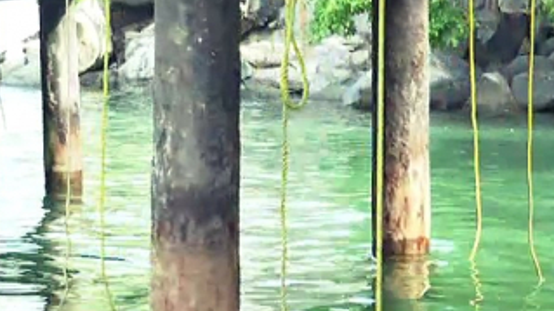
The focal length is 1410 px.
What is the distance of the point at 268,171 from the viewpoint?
63.2 feet

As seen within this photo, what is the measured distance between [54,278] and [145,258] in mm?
1190

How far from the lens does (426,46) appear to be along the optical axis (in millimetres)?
10813

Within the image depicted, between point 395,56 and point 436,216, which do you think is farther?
point 436,216

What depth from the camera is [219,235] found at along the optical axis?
22.4 ft

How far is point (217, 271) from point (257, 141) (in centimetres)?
1693

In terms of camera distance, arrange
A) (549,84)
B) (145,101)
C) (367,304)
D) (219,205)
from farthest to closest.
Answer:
(145,101) → (549,84) → (367,304) → (219,205)

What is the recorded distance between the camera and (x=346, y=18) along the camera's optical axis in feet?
81.2

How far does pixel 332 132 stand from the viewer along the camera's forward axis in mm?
24936

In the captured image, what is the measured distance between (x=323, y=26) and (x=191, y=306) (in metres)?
18.8

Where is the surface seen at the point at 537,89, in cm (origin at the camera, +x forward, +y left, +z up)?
(2680, -488, 124)

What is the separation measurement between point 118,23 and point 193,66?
1335 inches

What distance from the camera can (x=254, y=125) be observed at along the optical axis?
2683cm

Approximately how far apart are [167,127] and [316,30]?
1898cm

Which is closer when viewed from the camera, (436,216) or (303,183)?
(436,216)

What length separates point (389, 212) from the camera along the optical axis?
36.1 feet

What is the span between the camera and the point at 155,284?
22.7 ft

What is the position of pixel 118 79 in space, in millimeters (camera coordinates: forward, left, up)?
(38365, 4312, 2083)

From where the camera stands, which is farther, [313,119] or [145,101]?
[145,101]

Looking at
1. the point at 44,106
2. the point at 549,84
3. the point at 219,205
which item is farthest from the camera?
the point at 549,84

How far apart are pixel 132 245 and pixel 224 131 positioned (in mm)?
6079

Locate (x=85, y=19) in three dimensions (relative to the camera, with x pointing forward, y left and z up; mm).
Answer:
(37390, 5093, 3611)

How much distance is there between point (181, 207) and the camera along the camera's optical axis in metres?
6.81
